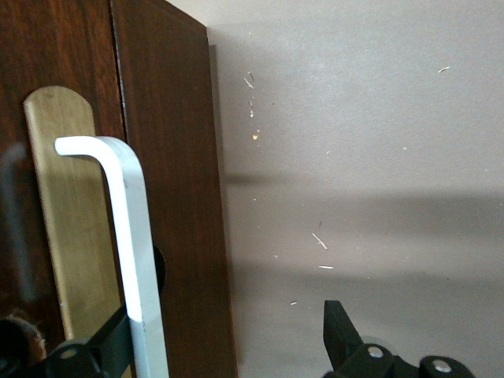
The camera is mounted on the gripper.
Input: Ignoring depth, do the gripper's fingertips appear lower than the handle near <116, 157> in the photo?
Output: Yes.
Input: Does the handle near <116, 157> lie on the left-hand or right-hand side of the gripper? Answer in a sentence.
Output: The side of the gripper that the handle near <116, 157> is on is the left.
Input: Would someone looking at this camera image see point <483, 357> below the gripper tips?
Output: Yes.
